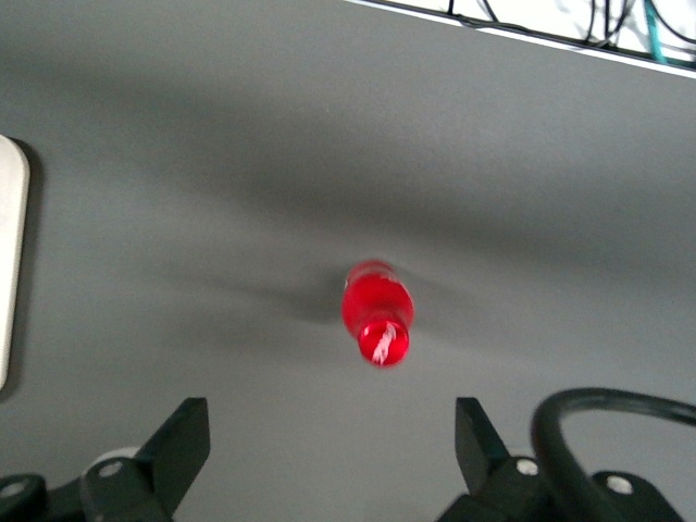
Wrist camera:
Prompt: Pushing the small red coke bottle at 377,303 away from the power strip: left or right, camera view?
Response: right

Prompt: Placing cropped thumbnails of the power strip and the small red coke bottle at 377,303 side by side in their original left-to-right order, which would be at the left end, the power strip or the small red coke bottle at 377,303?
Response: the power strip

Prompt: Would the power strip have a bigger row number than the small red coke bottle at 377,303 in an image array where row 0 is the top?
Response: no

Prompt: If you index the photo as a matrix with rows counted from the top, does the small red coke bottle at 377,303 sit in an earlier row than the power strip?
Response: no

